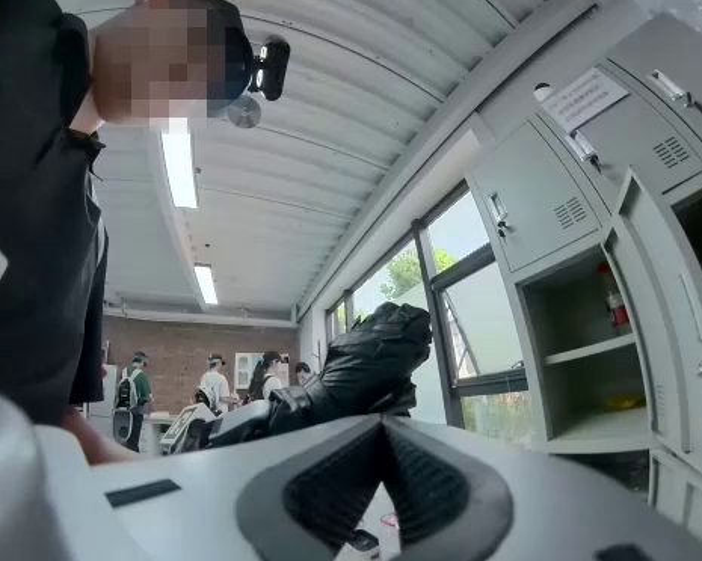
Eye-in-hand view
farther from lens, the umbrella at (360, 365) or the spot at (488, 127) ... spot at (488, 127)
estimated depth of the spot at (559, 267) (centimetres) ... 42.8
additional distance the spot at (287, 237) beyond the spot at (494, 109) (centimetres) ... 169.5
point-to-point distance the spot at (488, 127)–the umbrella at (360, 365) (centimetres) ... 173.7
